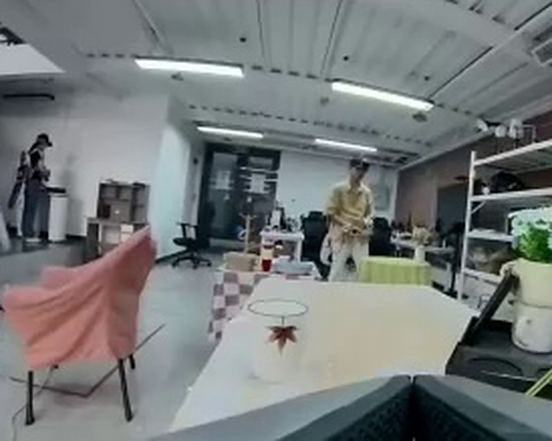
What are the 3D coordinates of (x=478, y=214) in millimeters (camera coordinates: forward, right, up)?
(3178, 2452, 94)

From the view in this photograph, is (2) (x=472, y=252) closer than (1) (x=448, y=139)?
Yes

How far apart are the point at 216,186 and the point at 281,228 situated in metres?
1.533

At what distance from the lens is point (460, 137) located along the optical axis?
421.3 centimetres

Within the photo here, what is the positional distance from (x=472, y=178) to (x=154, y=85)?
191.38 inches

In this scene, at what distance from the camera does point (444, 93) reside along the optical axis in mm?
3400

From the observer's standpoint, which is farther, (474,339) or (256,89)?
(256,89)

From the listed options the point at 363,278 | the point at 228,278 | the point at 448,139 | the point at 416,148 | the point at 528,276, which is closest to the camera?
the point at 528,276

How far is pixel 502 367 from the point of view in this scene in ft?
0.994

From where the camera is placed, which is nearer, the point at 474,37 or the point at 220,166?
the point at 474,37

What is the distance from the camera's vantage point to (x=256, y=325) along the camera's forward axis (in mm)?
375

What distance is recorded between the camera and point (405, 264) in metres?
2.143

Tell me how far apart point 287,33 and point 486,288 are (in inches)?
148.74

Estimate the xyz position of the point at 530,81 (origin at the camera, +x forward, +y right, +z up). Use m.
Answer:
(2.418, 2.686, 1.683)

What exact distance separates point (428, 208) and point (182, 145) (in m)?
4.516

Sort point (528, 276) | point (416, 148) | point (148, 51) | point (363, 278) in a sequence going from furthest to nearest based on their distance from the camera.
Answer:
1. point (416, 148)
2. point (148, 51)
3. point (363, 278)
4. point (528, 276)

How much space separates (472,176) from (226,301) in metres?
2.885

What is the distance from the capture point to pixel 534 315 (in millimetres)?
359

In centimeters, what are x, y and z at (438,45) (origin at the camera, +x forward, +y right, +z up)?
(250.0, 145.9, 181.2)

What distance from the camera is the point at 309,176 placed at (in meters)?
5.425

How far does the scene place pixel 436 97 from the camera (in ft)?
11.270

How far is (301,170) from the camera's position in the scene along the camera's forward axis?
5.436 m

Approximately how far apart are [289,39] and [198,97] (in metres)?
2.548
